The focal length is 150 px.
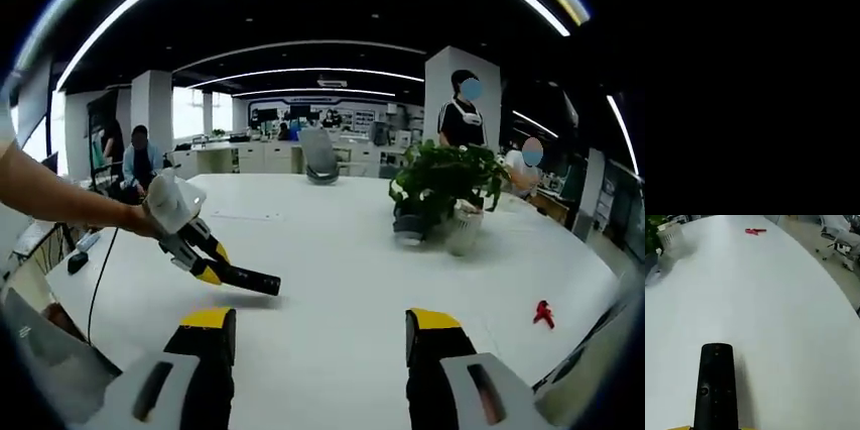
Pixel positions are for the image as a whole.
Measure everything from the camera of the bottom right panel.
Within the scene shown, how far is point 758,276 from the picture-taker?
0.34 m

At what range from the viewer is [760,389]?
175 mm

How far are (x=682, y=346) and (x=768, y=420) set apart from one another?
6.65 inches

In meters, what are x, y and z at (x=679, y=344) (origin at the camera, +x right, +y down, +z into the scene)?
(-0.116, 0.033, 0.225)

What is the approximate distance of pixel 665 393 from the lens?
0.17m

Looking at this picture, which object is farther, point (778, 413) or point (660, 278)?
point (660, 278)

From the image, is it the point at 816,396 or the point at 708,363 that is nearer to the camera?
the point at 708,363

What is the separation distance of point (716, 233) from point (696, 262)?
32.8cm

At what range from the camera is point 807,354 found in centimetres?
20.5

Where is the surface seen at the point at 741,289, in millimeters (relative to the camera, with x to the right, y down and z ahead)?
(-20, -68, 308)

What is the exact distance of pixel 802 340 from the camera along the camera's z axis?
0.22m

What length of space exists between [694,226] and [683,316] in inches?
38.51

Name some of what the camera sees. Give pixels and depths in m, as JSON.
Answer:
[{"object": "black remote", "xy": [716, 396], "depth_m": 0.111}]

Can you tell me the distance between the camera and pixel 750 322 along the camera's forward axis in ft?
0.81

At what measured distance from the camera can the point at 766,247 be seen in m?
0.46

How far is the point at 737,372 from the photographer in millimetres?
191

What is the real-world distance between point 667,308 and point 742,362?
204mm

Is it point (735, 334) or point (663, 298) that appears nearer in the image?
point (735, 334)
